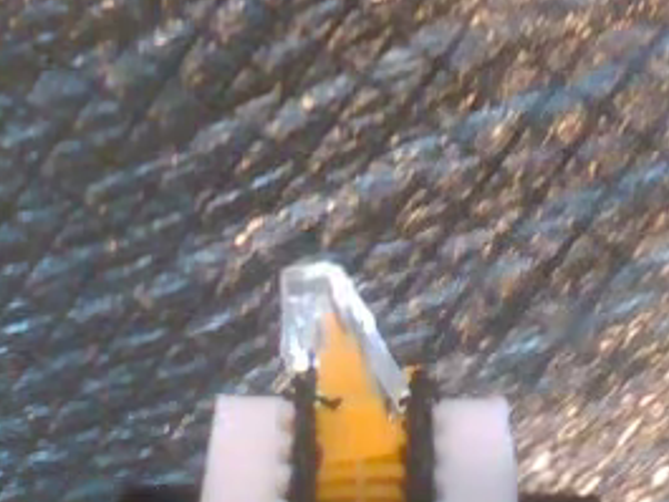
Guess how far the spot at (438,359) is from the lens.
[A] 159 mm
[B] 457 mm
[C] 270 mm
C
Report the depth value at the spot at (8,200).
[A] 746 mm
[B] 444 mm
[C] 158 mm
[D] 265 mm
D
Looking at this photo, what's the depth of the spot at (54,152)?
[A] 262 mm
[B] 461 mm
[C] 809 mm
A
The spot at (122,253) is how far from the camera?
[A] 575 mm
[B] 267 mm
B
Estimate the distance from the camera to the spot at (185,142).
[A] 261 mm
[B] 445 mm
A
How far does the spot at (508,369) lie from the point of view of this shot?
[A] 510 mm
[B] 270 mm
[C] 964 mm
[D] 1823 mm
B
